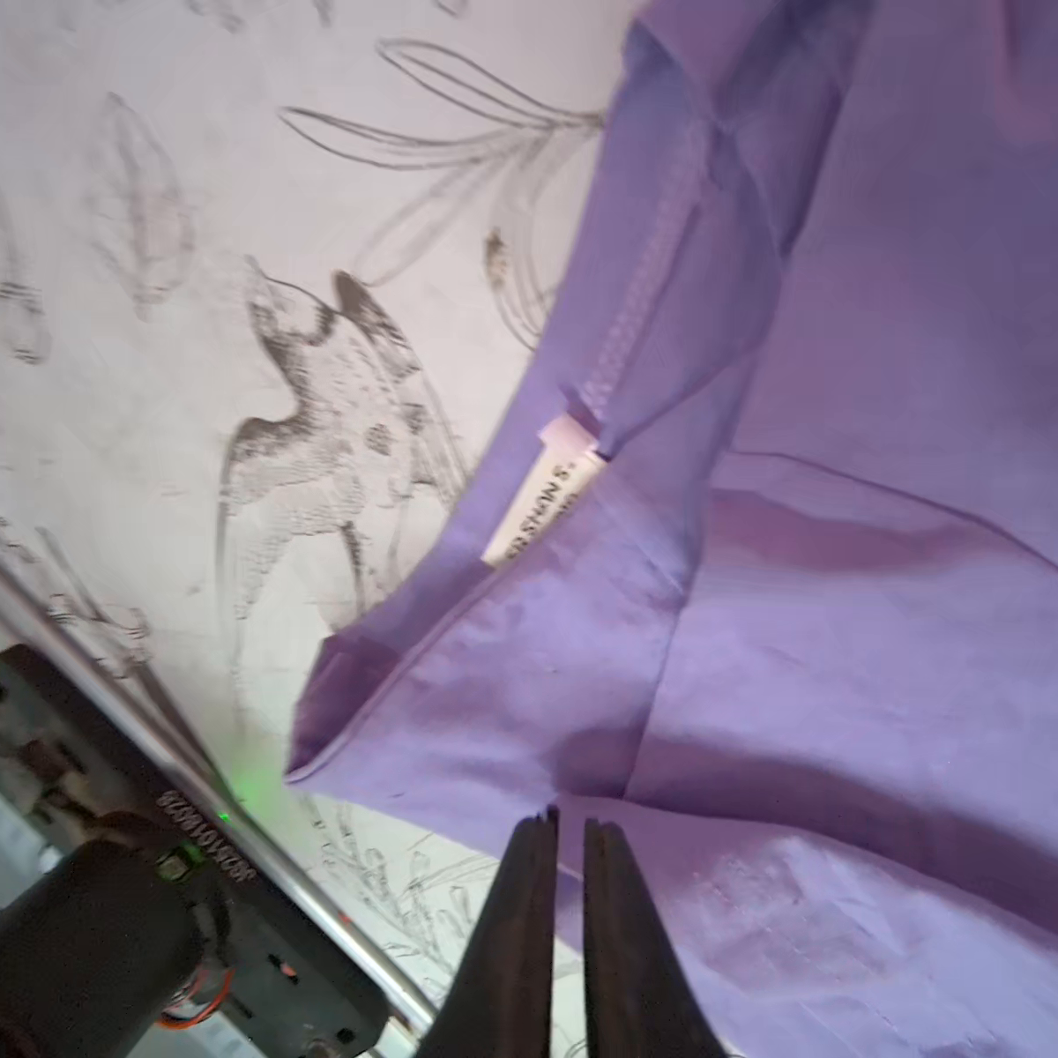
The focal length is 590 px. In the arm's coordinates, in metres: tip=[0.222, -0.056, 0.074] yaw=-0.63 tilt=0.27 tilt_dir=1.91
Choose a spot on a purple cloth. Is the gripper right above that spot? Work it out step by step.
Purple cloth: pixel (965, 637)
Where the gripper would land: (624, 655)
Offset right in the image ≈ 0.073 m
Offset up in the image ≈ 0.015 m
Image right, in the arm's axes = (cos(yaw), sin(yaw)) = (cos(-0.63), sin(-0.63)) = (0.808, -0.589)
Image up, in the arm's axes = (-sin(yaw), cos(yaw)) = (0.589, 0.808)
Move = offset right · image right + offset up · image up = 0.073 · (0.808, -0.589) + 0.015 · (0.589, 0.808) = (0.068, -0.031) m
Goal = tip + move = (0.222, -0.056) + (0.068, -0.031) = (0.290, -0.087) m
Length of the move = √(0.068² + (-0.031)²) = 0.075 m
Lined up (within 0.02 m)? 0.075 ≥ 0.02, so no
